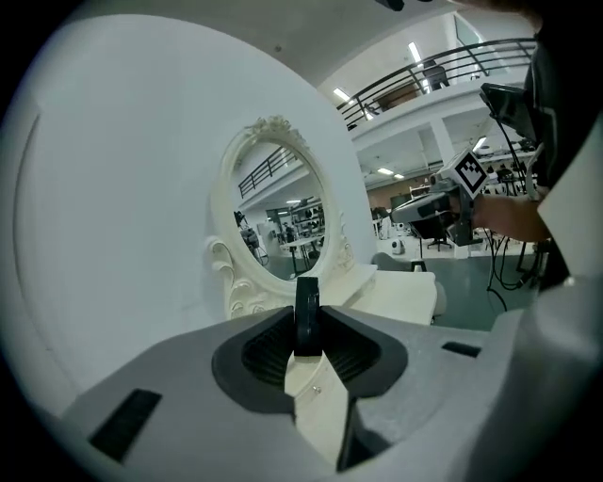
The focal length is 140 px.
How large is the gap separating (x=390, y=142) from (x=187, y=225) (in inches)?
144.01

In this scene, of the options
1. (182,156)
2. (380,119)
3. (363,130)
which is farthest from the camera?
(363,130)

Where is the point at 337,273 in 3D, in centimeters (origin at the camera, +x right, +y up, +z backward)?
(16.1, -17.0, -66.9)

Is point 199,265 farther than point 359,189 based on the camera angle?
No

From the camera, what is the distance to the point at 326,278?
59.5 centimetres

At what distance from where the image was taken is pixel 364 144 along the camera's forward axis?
8.779 ft

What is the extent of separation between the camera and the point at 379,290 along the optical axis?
2.051 ft

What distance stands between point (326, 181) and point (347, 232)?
0.312 m

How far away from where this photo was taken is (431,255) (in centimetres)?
270.8

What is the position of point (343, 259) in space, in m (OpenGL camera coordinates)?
(0.196, -0.106, -0.700)

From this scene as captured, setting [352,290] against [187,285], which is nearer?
[187,285]

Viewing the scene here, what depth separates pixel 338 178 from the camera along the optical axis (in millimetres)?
788

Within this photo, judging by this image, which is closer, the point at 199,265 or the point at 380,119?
the point at 199,265

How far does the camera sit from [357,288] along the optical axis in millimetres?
560

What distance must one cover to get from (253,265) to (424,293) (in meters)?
0.680

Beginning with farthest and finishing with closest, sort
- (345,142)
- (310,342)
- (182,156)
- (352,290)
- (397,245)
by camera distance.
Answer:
(397,245)
(345,142)
(352,290)
(182,156)
(310,342)

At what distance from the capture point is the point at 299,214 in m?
0.595

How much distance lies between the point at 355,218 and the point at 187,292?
91.0 centimetres

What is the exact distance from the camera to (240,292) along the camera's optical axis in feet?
1.171

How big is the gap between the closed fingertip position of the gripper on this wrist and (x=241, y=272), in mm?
312

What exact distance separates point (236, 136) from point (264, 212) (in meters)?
0.269

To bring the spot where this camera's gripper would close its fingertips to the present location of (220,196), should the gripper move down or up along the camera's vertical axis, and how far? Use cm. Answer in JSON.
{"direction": "up", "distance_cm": 16.6}

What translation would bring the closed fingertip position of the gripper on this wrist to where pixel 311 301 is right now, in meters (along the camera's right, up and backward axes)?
(-0.002, 0.001, -0.001)

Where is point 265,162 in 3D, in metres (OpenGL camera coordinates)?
(-0.146, 0.283, -0.481)

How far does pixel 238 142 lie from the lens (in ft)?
1.202

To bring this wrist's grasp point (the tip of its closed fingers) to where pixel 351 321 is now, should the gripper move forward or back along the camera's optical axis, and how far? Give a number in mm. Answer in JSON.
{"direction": "back", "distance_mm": 31}

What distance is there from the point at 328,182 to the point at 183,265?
2.201 feet
